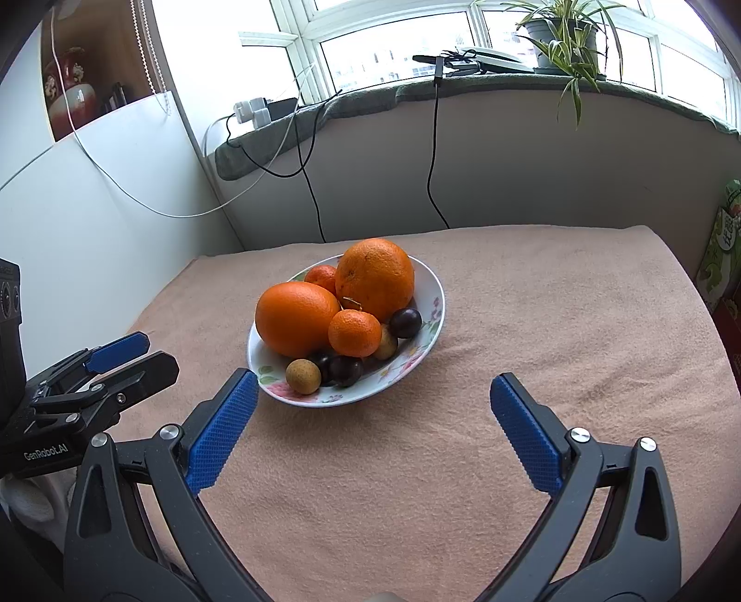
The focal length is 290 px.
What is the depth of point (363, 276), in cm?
22.2
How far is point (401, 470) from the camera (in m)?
0.15
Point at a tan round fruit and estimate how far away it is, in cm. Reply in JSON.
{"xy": [302, 373], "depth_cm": 18.7}
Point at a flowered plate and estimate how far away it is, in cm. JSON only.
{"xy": [263, 362], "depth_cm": 22.8}
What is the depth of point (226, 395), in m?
0.09
